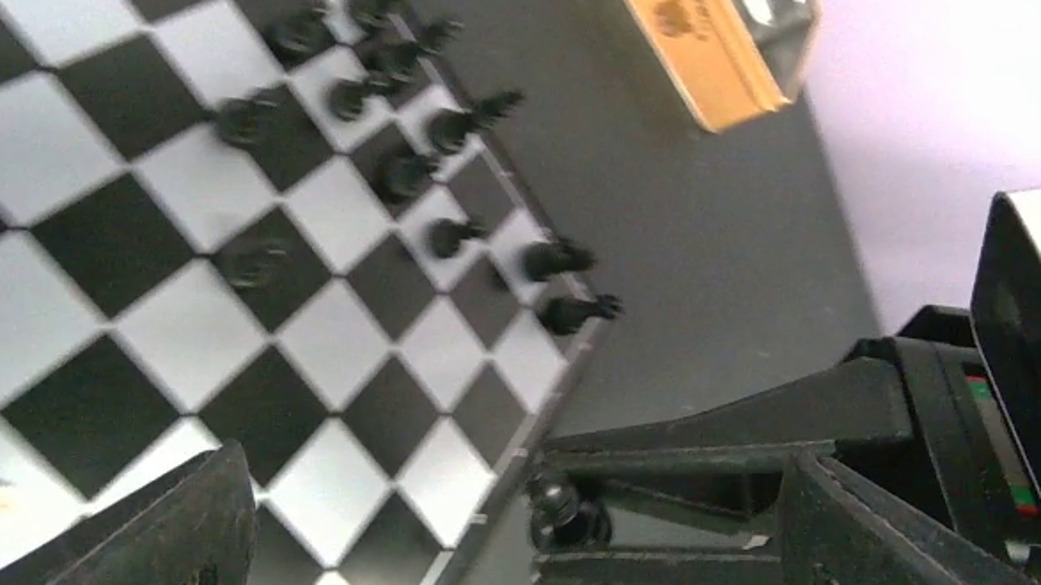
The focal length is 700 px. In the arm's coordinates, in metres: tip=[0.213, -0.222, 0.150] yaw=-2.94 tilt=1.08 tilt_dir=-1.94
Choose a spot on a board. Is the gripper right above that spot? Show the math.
Board: pixel (387, 380)
Where the gripper would land: (172, 509)
Error right in the image ≈ 0.063 m
Error up in the image ≈ 0.043 m
Image right, in the arm's axes = (cos(yaw), sin(yaw)) = (cos(-2.94), sin(-2.94)) = (-0.980, -0.200)
Image up, in the arm's axes = (-sin(yaw), cos(yaw)) = (0.200, -0.980)
Move = error right · image right + error up · image up = 0.063 · (-0.980, -0.200) + 0.043 · (0.200, -0.980) = (-0.053, -0.055) m
New position = tip + move = (0.213, -0.222) + (-0.053, -0.055) = (0.160, -0.277) m
Length of the move = √((-0.053)² + (-0.055)²) = 0.076 m
Lined up (within 0.02 m)? 0.076 ≥ 0.02, so no
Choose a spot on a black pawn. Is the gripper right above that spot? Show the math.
Black pawn: pixel (564, 316)
Where the gripper would land: (172, 509)
Error right in the image ≈ 0.147 m
Error up in the image ≈ 0.083 m
Image right, in the arm's axes = (cos(yaw), sin(yaw)) = (cos(-2.94), sin(-2.94)) = (-0.980, -0.200)
Image up, in the arm's axes = (-sin(yaw), cos(yaw)) = (0.200, -0.980)
Move = error right · image right + error up · image up = 0.147 · (-0.980, -0.200) + 0.083 · (0.200, -0.980) = (-0.127, -0.111) m
New position = tip + move = (0.213, -0.222) + (-0.127, -0.111) = (0.086, -0.333) m
Length of the move = √((-0.127)² + (-0.111)²) = 0.169 m
Lined up (within 0.02 m)? 0.169 ≥ 0.02, so no
